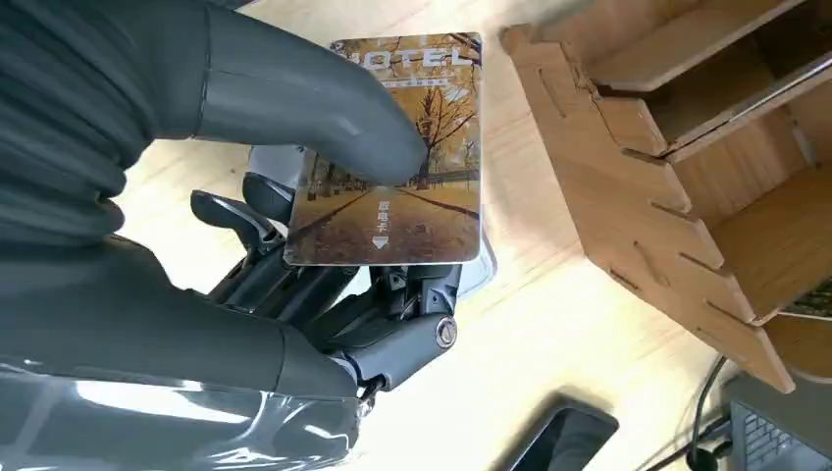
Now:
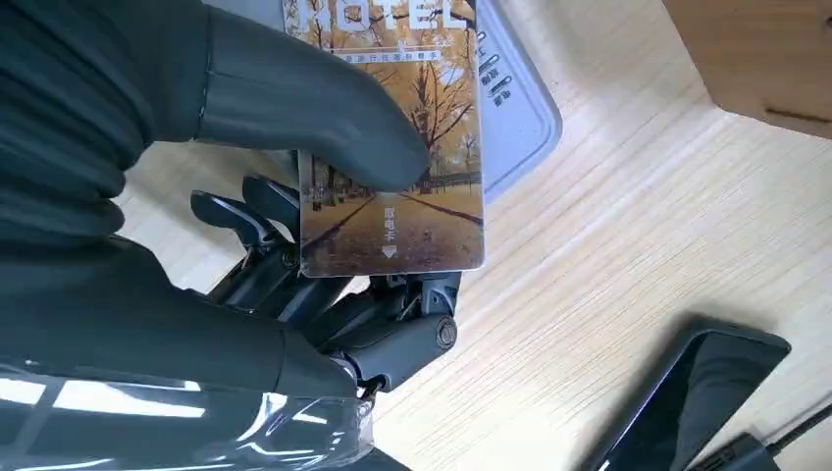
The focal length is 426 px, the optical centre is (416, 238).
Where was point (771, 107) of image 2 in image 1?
[613, 269]
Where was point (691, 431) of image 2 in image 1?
out of view
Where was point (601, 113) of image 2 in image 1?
[518, 251]
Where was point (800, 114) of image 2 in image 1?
[626, 279]
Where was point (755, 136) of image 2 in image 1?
[608, 279]
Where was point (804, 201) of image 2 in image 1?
[633, 324]
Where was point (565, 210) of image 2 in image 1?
[486, 310]
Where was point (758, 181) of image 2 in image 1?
[608, 307]
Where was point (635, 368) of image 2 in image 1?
[516, 432]
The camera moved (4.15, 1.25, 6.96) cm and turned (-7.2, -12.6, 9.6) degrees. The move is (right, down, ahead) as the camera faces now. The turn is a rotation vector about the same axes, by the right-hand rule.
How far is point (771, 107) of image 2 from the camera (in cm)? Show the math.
Same point in image 1: (613, 269)
Lens distortion: small
Corrected for the turn = (613, 269) rotated by (7.2, 12.6, -9.6) degrees = (741, 169)
Parallax in y = 169 - 107 = 62 px
Pixels from centre = 169 - 238 = -69 px
Depth = (focal length * move down - pixels from centre * move ahead) / parallax = (426 * 1.25 - (-69) * 6.96) / 62 = (532.5 - (-480.24)) / 62 = 1012.74 / 62 = 16.3 cm
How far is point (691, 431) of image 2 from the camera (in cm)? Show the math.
Same point in image 1: out of view, so can't triangulate
Estimated depth ≈ 27.5 cm
